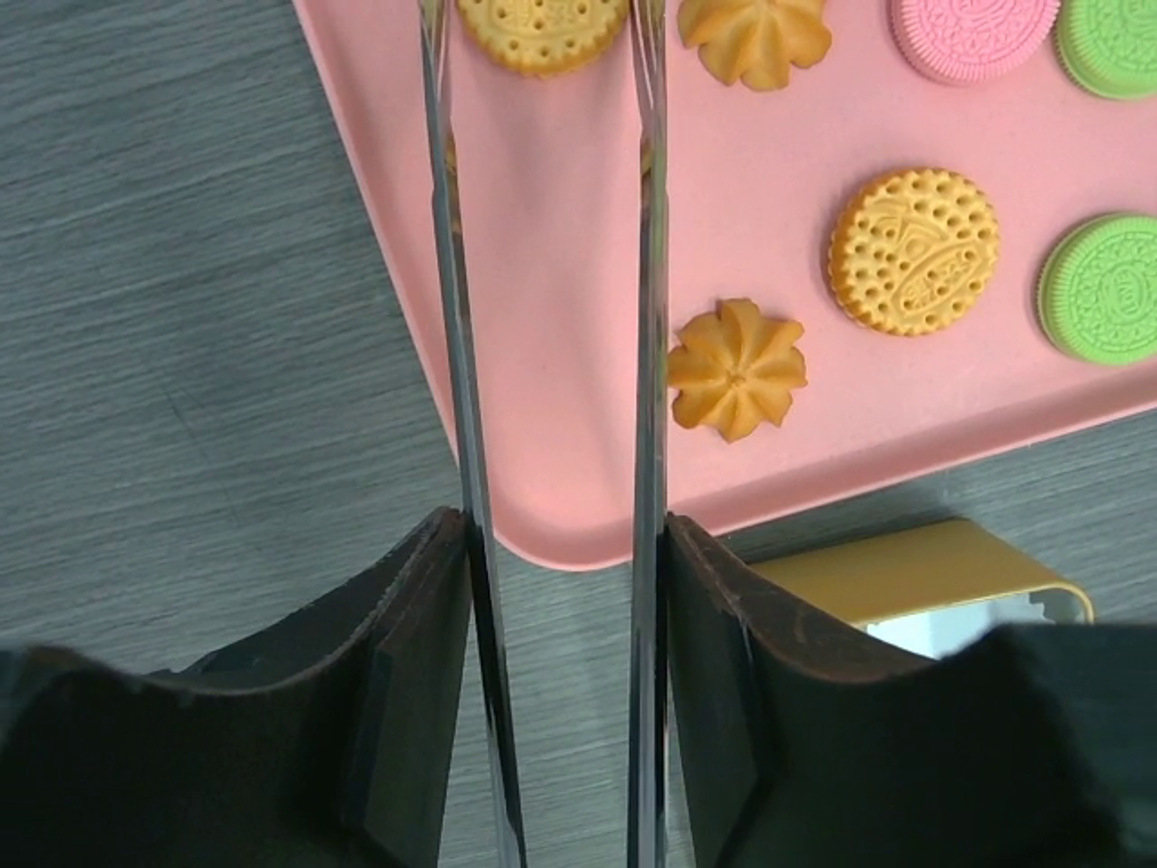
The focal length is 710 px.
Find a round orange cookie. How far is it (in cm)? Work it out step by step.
Location: (543, 29)
Edges: (472, 38), (613, 38)
Span in pixels = 613 - 472 = 141 px
Real span ≈ 3.8 cm
Distance from the camera = focal length × real span / span in pixels = 710 × 3.8 / 141 = 19.1 cm
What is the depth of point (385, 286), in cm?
21.6
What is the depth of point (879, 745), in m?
0.05
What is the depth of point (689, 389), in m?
0.21
